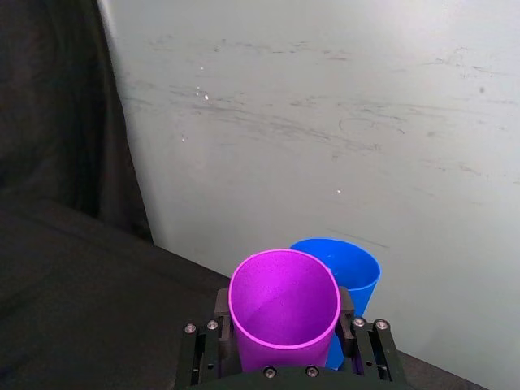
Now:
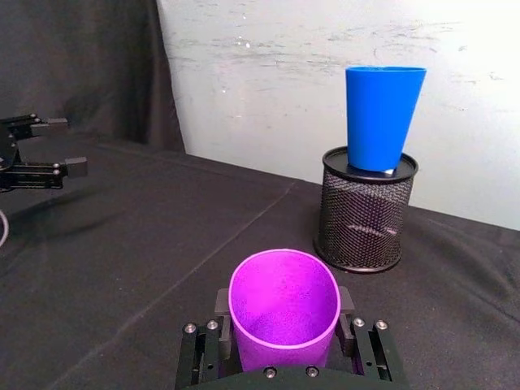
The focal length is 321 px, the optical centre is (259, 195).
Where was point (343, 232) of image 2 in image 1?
out of view
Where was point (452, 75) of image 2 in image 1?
[421, 159]
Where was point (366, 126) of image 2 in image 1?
hidden
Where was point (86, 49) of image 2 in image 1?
[21, 101]
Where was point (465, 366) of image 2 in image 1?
out of view
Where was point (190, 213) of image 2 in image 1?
[114, 354]
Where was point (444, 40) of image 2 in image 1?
[412, 122]
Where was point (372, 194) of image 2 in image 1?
out of view
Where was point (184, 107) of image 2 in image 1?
[143, 150]
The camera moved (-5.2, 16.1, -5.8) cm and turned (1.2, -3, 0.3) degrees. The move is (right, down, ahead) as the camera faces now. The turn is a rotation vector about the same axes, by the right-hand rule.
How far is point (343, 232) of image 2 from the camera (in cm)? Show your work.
Match in image 1: out of view, so can't triangulate
Depth ≈ 29.2 cm
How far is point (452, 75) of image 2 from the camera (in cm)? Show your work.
Match in image 1: (421, 159)
Lens distortion: small
Corrected for the turn = (421, 159) rotated by (-1.2, 3, -0.3) degrees = (442, 164)
Disparity in y = 164 − 75 = 89 px
Pixels from centre = 164 − 195 = -31 px
Depth = (focal length × move down − pixels from centre × move ahead) / disparity = (321 × 16.1 − (-31) × (-5.8)) / 89 = (5168.1 − 179.8) / 89 = 4988.3 / 89 = 56.0 cm
